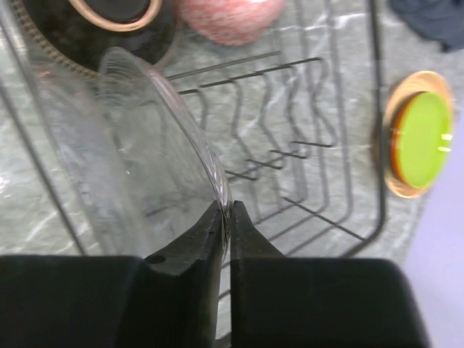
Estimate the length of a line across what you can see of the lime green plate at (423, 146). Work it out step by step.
Actual size ≈ 15.0 cm
Edges: (418, 187), (429, 92)
Size in the image = √((429 - 418)² + (187 - 92)²) = 96 px
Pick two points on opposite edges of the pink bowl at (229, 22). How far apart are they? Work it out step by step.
Actual size ≈ 7.3 cm
Edges: (187, 22), (271, 22)
Size in the image = 271 - 187 = 84 px
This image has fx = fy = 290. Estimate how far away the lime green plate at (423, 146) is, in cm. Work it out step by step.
Distance = focal length · actual size / size in the image = 290 · 15.0 / 96 = 45.3 cm
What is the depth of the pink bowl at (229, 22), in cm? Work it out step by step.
Distance = focal length · actual size / size in the image = 290 · 7.3 / 84 = 25.2 cm
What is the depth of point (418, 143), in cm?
44.8
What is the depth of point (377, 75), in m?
0.414
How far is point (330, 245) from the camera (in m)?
0.427
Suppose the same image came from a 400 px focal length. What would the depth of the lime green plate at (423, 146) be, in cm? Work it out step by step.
Distance = focal length · actual size / size in the image = 400 · 15.0 / 96 = 62.5 cm
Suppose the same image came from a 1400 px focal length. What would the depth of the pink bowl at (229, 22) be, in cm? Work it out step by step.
Distance = focal length · actual size / size in the image = 1400 · 7.3 / 84 = 121.7 cm
